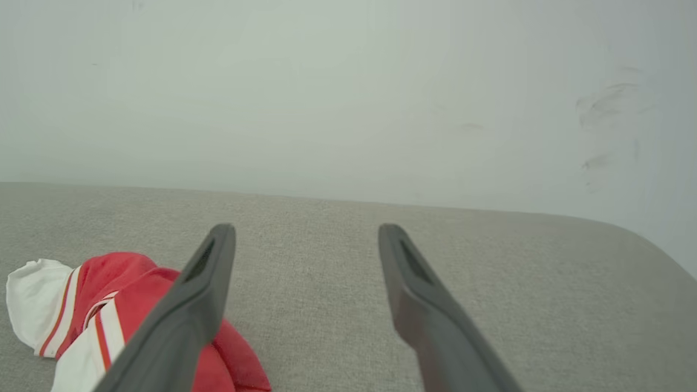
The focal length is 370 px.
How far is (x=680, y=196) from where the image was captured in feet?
2.134

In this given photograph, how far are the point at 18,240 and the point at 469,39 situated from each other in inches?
25.65

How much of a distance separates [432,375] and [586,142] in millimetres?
664

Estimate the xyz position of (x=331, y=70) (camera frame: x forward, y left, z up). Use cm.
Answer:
(58.9, 2.9, 20.0)

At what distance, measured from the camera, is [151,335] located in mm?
66

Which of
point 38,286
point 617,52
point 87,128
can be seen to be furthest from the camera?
point 87,128

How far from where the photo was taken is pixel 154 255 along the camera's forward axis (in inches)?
13.97

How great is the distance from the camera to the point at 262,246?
0.382 meters

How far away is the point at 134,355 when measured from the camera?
61mm

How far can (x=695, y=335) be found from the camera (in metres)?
0.325

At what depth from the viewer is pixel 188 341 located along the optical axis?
0.070 meters

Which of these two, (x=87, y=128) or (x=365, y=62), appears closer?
(x=365, y=62)

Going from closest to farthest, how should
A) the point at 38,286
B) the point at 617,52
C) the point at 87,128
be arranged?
1. the point at 38,286
2. the point at 617,52
3. the point at 87,128

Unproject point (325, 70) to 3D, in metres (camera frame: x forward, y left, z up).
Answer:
(0.588, 0.038, 0.201)

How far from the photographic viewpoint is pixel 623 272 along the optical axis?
15.63 inches

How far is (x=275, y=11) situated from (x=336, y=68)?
0.414ft

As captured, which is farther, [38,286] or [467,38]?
[467,38]

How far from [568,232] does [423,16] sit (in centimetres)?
35.4

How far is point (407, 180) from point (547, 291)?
1.122 feet

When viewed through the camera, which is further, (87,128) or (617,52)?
(87,128)

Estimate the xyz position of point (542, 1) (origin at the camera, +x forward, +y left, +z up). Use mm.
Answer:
(537, -265, 268)

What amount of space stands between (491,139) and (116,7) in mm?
650

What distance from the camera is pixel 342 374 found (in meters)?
0.256
